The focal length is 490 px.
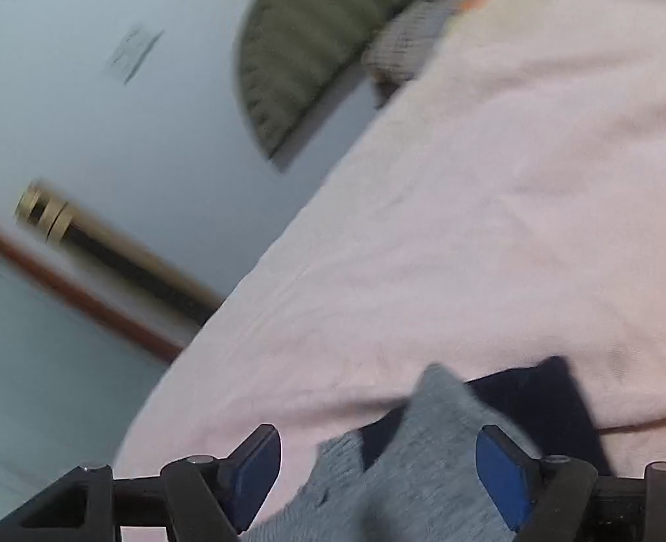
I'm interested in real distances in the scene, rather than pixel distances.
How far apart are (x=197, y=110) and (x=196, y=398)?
102.5 centimetres

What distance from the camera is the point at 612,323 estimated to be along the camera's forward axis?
0.480 feet

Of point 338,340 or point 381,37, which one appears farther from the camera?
point 381,37

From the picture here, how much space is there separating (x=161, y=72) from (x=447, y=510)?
54.63 inches

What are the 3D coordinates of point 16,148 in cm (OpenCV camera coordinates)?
(-101.0, -41.0, 129.2)

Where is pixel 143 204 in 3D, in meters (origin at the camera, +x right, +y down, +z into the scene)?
(-0.580, -0.211, 1.415)

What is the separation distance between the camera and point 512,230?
0.744ft

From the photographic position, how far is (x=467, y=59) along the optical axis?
0.40 metres

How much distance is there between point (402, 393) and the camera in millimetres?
229

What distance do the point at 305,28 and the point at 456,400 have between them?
1.25m

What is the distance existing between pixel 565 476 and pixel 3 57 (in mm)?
1689

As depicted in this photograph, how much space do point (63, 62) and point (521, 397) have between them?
152.4 cm

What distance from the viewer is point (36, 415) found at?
107.1 centimetres

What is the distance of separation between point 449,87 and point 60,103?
1.30m

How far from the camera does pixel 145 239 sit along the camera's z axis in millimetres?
1459

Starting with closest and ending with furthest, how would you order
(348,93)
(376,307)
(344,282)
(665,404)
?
(665,404) → (376,307) → (344,282) → (348,93)

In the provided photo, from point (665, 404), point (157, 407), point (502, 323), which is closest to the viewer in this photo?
point (665, 404)

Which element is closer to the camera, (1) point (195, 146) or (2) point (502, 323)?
(2) point (502, 323)

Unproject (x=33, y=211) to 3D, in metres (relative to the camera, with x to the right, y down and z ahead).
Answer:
(-0.823, -0.182, 1.161)

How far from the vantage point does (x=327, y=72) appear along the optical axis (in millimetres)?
1264

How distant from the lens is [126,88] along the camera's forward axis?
1.27 m

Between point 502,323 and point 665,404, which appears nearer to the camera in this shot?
point 665,404

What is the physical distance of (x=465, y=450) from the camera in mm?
171
